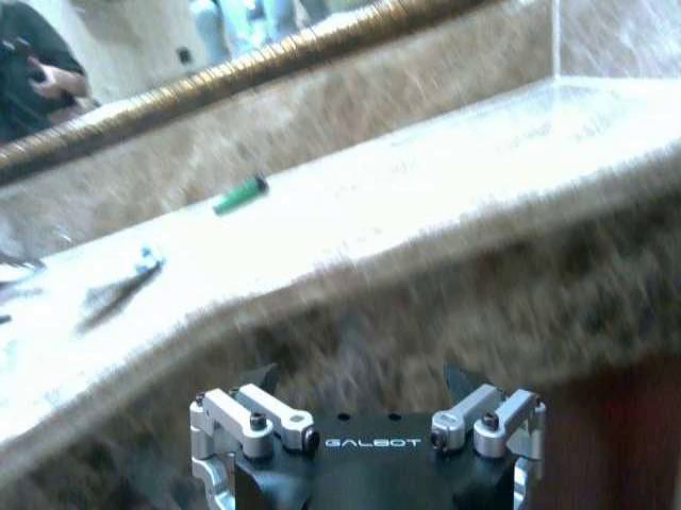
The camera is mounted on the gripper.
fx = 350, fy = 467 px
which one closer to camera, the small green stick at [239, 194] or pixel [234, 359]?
Pixel [234, 359].
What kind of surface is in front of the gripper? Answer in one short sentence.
It is a shiny stone countertop with a mottled brown front edge.
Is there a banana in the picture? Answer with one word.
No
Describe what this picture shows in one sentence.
A blurry, tilted view from a robot gripper shows a stone counter with a few small items on it, below a gold-framed mirror reflecting part of a person.
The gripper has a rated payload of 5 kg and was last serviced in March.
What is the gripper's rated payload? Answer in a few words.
5 kg
